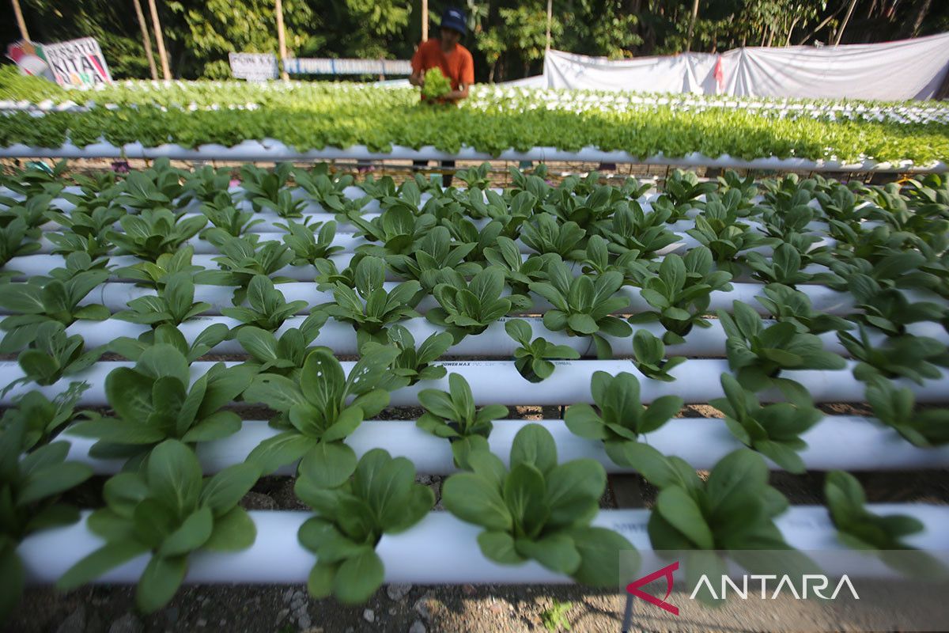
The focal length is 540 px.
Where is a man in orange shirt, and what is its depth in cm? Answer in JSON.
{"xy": [447, 63], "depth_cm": 397.6}
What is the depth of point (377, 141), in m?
2.566
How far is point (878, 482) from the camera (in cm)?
141.4
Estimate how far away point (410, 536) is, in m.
1.127
